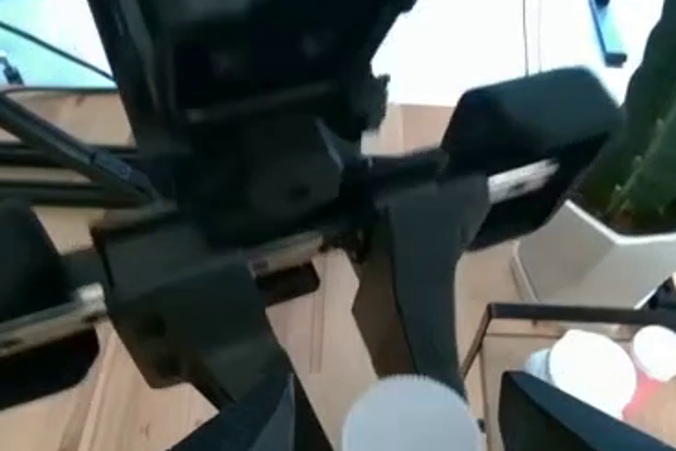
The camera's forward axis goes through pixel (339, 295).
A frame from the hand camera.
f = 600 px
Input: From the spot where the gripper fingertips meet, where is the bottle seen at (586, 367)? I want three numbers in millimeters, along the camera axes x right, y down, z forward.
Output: (95, 14, 156)
